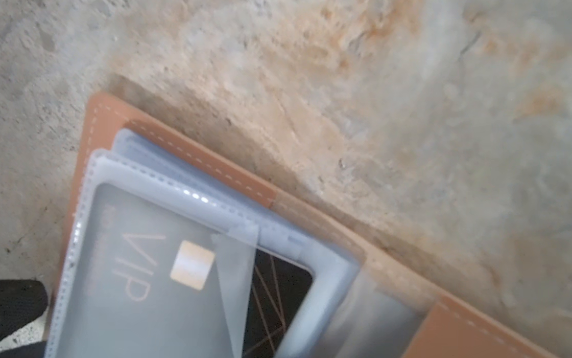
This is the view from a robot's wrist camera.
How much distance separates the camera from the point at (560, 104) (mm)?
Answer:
Approximately 71 millimeters
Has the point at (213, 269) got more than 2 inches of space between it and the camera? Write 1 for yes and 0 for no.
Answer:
1
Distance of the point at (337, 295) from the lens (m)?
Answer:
Approximately 0.090 meters
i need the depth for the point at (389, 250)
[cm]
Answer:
Approximately 8.6 centimeters
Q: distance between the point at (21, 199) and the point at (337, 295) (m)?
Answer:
Approximately 0.120 meters
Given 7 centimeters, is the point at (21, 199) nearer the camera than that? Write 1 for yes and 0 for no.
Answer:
0
